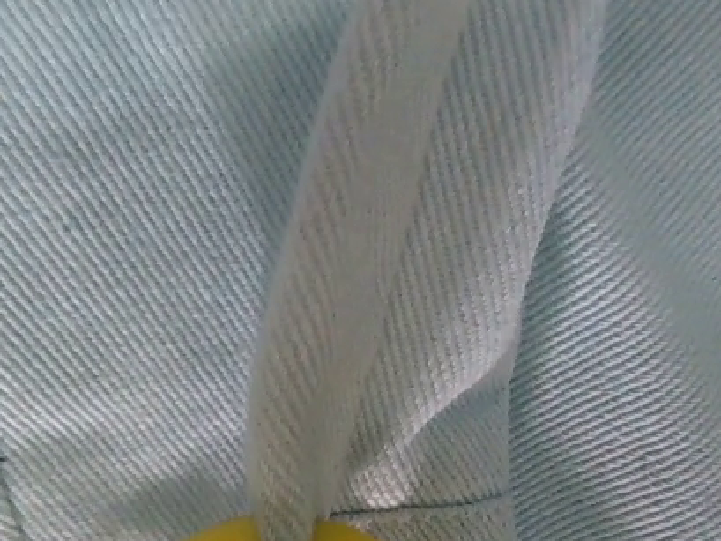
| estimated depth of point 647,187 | 0.11 m. |
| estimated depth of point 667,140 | 0.11 m. |
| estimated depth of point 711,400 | 0.11 m. |
